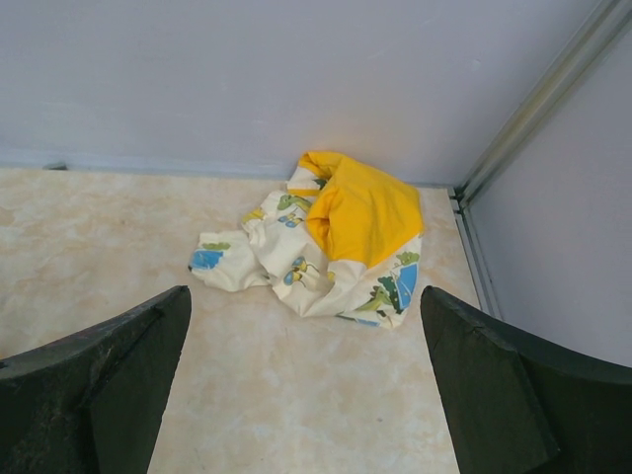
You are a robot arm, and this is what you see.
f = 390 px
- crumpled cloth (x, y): x=335, y=242
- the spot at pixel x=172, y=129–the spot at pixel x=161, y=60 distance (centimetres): 11
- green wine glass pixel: Not visible.
